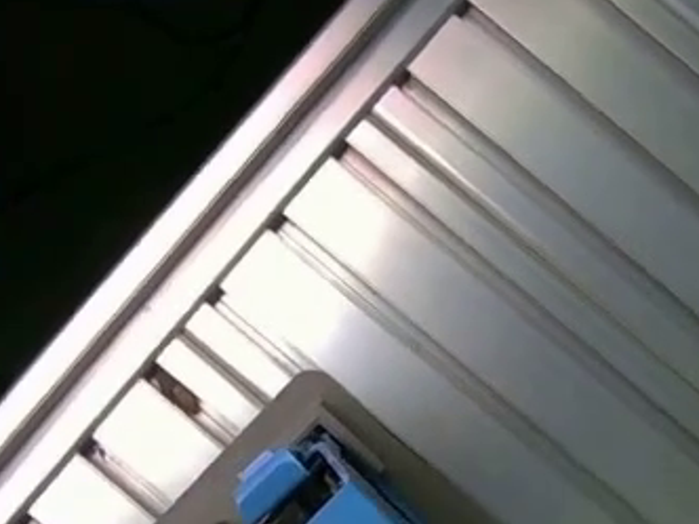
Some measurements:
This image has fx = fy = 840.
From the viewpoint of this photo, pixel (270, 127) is 351 millimetres away.
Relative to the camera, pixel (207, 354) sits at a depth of 340 millimetres.
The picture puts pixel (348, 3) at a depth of 360 millimetres.
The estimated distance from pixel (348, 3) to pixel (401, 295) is 124 millimetres.
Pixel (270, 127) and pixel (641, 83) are 157 millimetres apart.
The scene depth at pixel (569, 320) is 342 millimetres.
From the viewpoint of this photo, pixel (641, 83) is 357 millimetres away.
